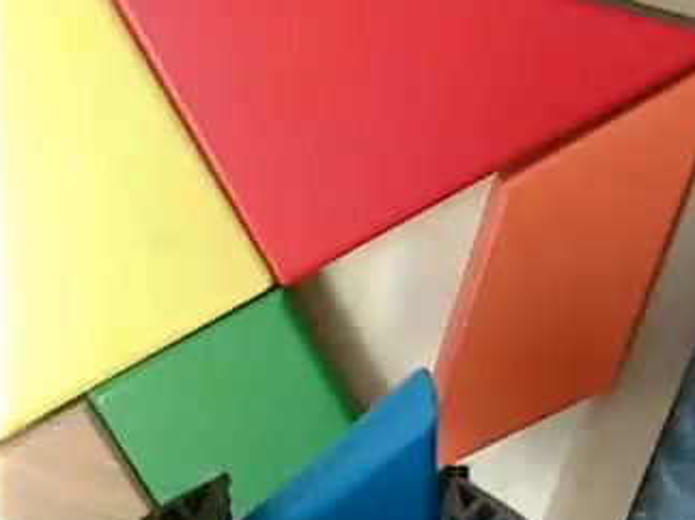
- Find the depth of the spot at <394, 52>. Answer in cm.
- 13.4 centimeters
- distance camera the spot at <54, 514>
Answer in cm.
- 16.6 centimeters
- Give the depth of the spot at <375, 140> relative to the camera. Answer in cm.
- 13.8 centimeters
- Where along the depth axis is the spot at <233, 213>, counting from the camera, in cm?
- 14.3 centimeters
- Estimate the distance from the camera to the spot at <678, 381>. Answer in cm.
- 15.5 centimeters
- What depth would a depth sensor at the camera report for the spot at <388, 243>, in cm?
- 15.1 centimeters
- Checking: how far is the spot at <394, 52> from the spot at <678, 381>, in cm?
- 6.9 centimeters
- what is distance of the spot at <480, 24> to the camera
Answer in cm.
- 13.2 centimeters
